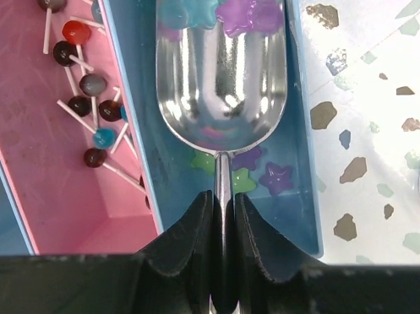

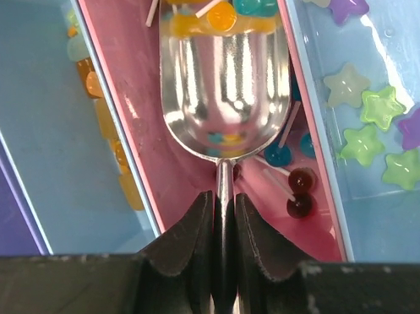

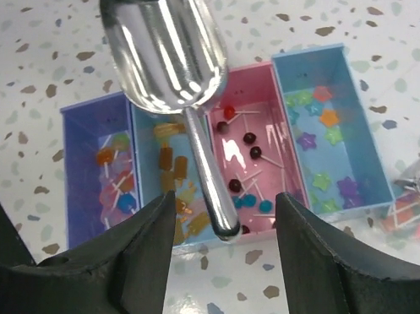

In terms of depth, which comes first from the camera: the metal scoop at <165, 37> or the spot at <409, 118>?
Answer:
The metal scoop at <165, 37>
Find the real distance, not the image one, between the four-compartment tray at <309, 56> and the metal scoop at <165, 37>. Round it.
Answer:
About 8 in
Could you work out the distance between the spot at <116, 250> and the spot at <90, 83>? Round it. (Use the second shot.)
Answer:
About 5 in
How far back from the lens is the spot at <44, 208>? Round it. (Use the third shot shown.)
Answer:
About 16 in
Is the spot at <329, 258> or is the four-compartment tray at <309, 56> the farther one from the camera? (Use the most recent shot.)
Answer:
The four-compartment tray at <309, 56>
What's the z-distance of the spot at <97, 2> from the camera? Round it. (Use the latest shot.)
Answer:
About 20 in
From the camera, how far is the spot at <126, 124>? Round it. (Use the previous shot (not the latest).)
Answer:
About 6 in
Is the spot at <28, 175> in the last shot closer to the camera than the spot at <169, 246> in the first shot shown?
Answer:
No
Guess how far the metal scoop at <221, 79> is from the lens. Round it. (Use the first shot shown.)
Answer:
About 5 in
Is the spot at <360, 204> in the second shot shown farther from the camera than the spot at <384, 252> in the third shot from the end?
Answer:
No
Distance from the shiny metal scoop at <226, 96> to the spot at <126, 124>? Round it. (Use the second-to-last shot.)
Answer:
About 2 in
